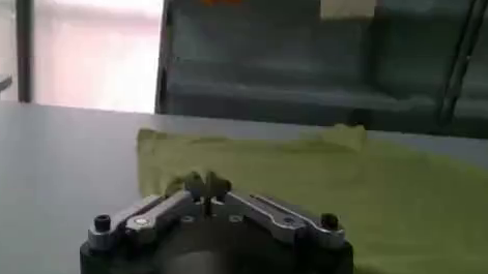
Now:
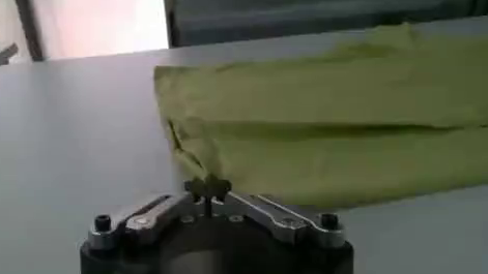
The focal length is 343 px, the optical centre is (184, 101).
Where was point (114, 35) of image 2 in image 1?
[105, 80]
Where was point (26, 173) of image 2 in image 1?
[4, 223]
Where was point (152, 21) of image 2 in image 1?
[144, 73]
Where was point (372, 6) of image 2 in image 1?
[349, 101]
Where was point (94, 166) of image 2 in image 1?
[71, 228]
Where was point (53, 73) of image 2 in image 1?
[42, 118]
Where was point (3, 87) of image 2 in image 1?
out of view
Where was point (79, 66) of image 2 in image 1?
[70, 116]
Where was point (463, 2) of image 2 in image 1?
[429, 112]
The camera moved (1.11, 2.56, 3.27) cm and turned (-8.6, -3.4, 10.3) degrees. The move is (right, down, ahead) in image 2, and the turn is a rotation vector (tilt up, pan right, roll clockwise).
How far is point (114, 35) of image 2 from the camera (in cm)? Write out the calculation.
Match in image 1: (105, 80)
Lens distortion: small
Without the rotation = (105, 80) rotated by (8.6, 3.4, -10.3) degrees = (118, 41)
Parallax in y = 41 − 35 = 6 px, too small to triangulate
Estimated depth ≈ 170.8 cm
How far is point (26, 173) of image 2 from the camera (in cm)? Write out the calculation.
Match in image 1: (4, 223)
Lens distortion: small
Without the rotation = (4, 223) rotated by (8.6, 3.4, -10.3) degrees = (55, 191)
Parallax in x = 55 − 26 = 29 px
Pixels from centre = 55 − 184 = -129 px
Depth = (focal length × move right − pixels from centre × move ahead) ÷ parallax = (343 × 1.11 − (-129) × 3.27) ÷ 29 = (380.73 − (-421.83)) ÷ 29 = 802.56 ÷ 29 = 27.7 cm
